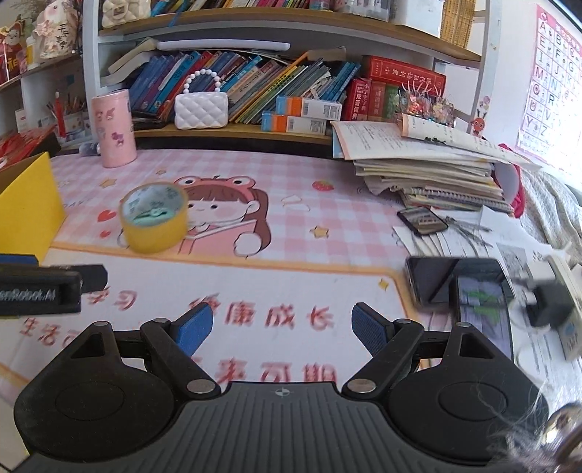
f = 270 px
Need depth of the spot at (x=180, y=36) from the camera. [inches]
The spot at (x=180, y=36) is at a depth of 20.0 in.

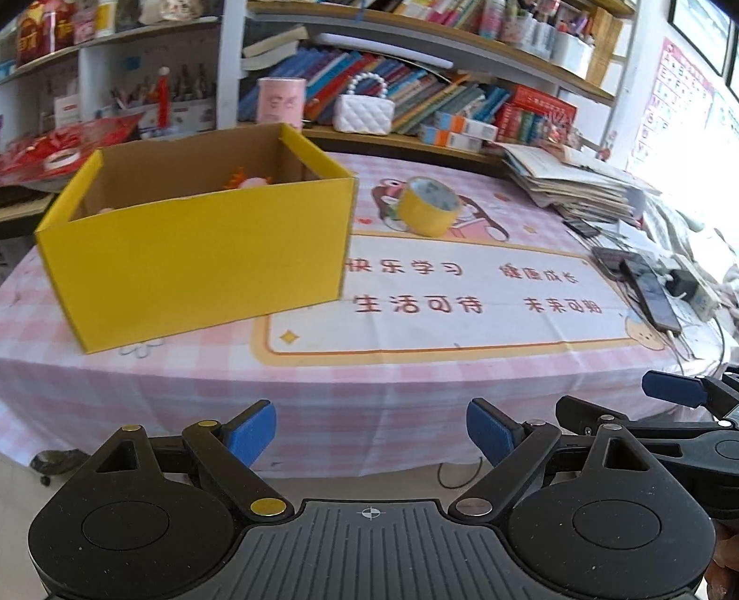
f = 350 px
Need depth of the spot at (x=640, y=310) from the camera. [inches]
The spot at (x=640, y=310) is at a depth of 16.8 in.

